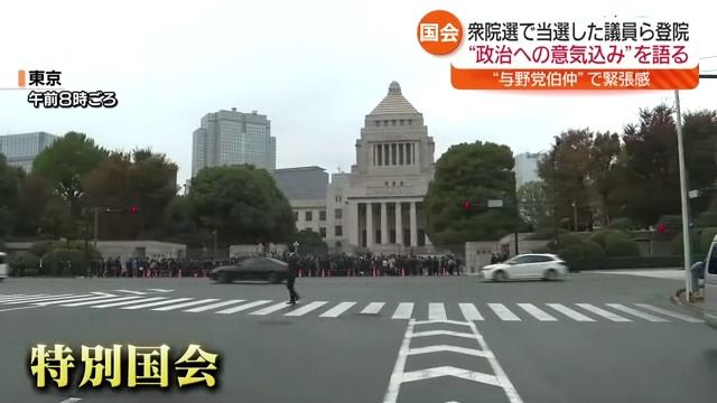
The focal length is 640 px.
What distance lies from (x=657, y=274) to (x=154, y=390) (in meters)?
34.1

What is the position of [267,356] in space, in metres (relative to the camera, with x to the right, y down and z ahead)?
(-1.34, 2.29, 9.36)

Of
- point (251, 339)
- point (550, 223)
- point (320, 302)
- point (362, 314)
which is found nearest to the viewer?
point (251, 339)

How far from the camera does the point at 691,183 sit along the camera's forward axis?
165ft

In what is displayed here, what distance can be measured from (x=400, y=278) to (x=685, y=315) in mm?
22144

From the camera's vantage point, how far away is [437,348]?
9.95 meters

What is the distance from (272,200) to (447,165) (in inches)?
839

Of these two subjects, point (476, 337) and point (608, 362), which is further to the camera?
point (476, 337)

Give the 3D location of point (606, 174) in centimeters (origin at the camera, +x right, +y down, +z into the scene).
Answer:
(2204, -244, 5644)

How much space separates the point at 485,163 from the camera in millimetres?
67812

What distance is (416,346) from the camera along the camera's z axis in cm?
1025

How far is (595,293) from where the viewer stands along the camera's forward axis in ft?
74.1

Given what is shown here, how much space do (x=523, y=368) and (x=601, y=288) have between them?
1872 centimetres

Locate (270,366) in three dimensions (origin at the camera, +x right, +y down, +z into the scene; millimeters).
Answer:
(-1179, 2214, 8516)

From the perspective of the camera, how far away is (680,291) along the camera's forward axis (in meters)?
21.4

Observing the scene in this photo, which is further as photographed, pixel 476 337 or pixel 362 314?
pixel 362 314

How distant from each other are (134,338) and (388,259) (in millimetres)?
33374

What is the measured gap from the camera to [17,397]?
6703 millimetres

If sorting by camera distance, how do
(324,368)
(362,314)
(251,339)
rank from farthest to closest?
(362,314)
(251,339)
(324,368)

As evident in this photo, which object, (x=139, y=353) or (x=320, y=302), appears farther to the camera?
(x=320, y=302)

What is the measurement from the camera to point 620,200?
54.0 meters

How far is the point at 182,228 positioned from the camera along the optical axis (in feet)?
226

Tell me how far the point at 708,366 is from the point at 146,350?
7265 millimetres
